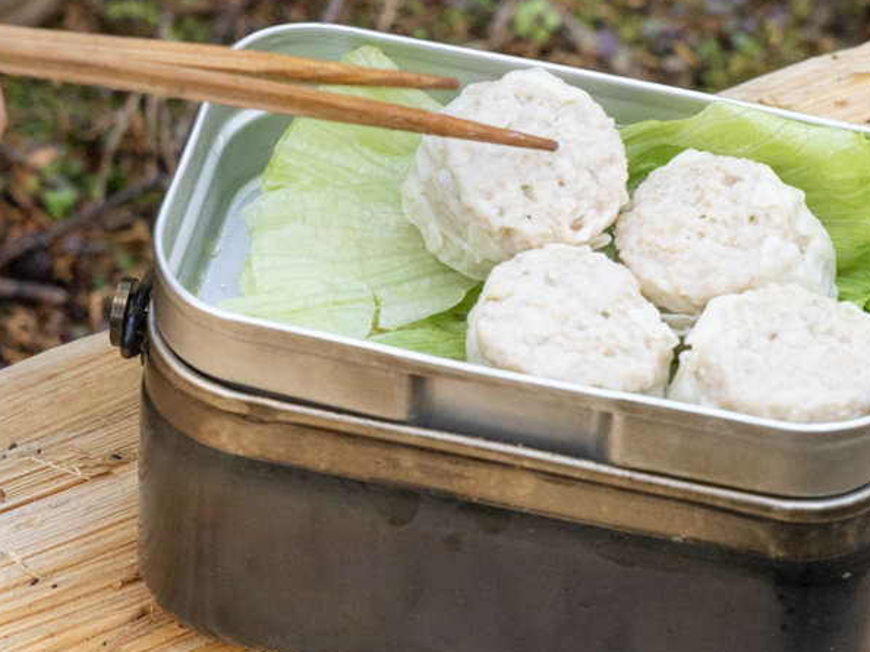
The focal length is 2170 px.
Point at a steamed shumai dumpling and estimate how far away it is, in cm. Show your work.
Position in the image: (721, 233)
Endpoints: (615, 226), (831, 241)
Span in the image = √((831 - 615)² + (241 - 226)²) = 217 px
Real span ≈ 4.4 cm
Distance = focal length × real span / span in the image = 2170 × 4.4 / 217 = 44.0 cm
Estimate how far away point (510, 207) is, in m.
0.432
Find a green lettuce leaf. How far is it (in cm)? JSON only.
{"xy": [828, 180], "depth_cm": 45.8}
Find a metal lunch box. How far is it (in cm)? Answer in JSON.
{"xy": [514, 482], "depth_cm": 42.3}
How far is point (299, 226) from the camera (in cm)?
45.4
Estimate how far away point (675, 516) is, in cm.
42.1
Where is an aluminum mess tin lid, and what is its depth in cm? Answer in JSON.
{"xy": [492, 390], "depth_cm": 40.8}
